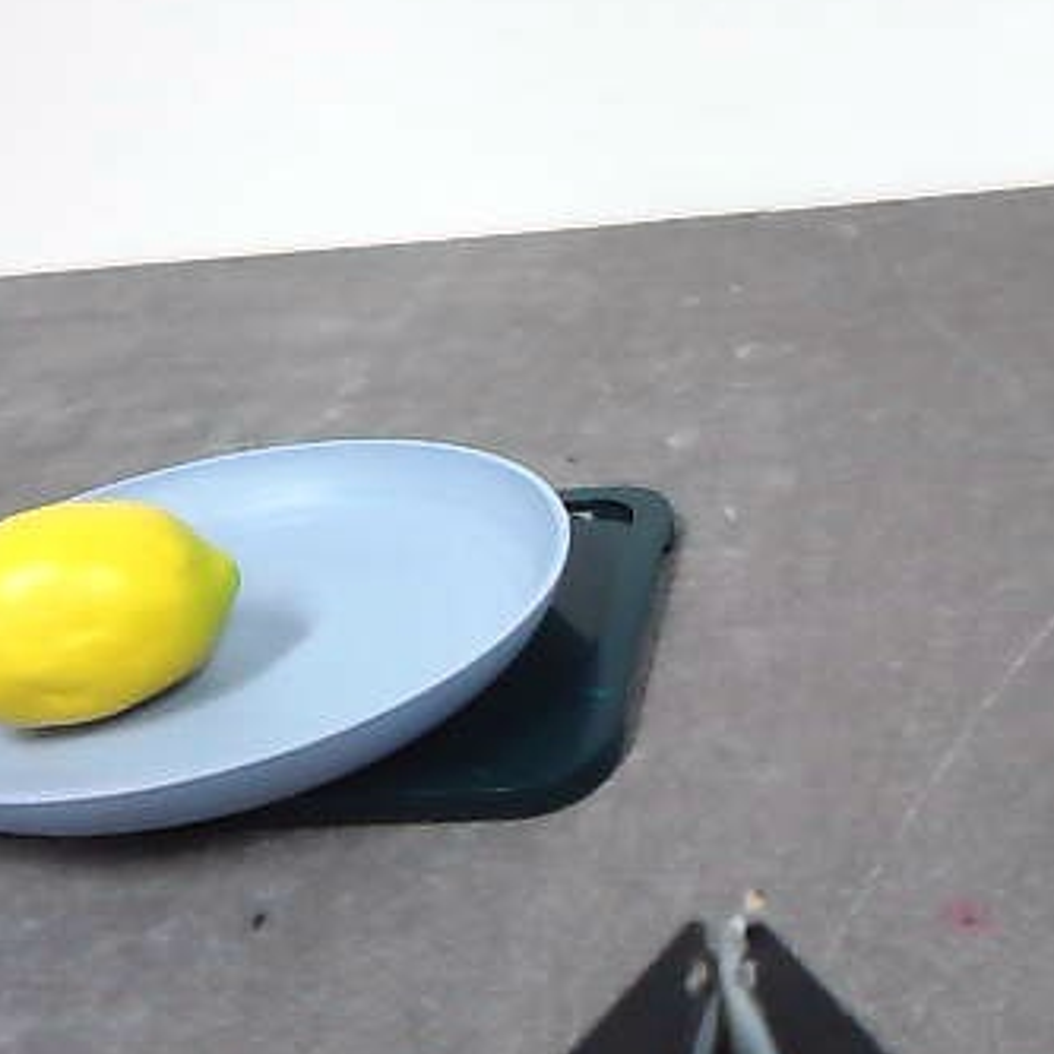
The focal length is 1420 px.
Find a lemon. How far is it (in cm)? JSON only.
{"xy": [71, 609], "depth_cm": 35.5}
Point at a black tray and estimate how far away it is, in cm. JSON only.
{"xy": [542, 735], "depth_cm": 36.3}
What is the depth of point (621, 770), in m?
0.360
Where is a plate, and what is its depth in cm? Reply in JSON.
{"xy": [400, 561], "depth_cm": 43.6}
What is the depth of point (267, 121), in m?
0.749
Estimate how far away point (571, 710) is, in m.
0.372
